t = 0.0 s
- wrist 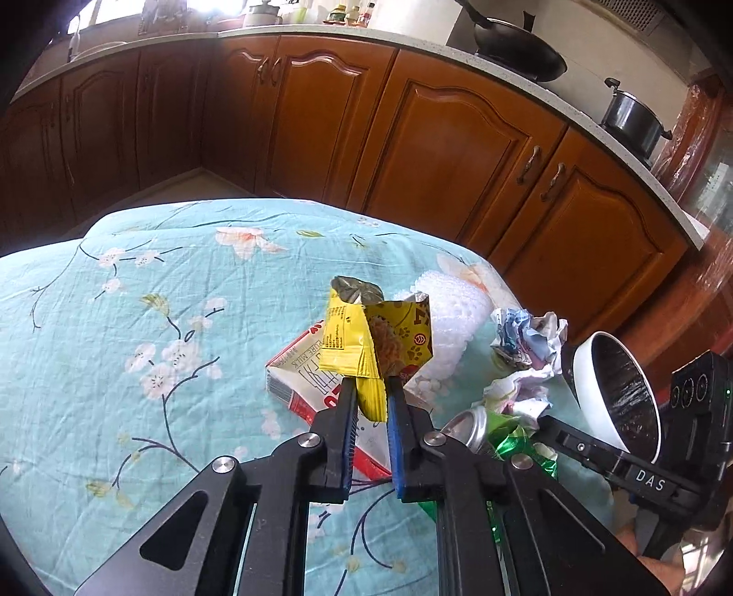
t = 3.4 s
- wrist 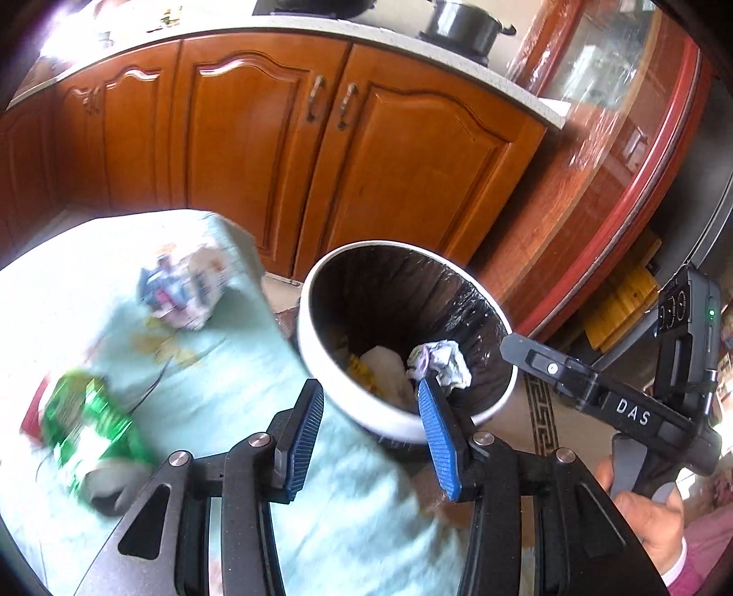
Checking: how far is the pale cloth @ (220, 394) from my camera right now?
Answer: About 156 millimeters from the camera.
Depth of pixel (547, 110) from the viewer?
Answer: Somewhere near 394 millimeters.
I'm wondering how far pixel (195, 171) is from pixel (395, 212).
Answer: 531 millimeters or so.
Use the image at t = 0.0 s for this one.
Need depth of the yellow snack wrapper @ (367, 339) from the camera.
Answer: The yellow snack wrapper @ (367, 339) sits about 114 millimeters away.
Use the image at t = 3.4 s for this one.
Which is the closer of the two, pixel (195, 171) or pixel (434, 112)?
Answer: Pixel (434, 112) sits closer.
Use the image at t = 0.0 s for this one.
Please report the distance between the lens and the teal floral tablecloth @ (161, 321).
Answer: Somewhere near 175 millimeters.
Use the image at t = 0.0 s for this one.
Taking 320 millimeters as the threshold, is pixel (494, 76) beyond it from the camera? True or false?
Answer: true
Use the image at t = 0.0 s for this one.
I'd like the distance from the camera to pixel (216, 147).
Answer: It's about 1024 millimeters away.
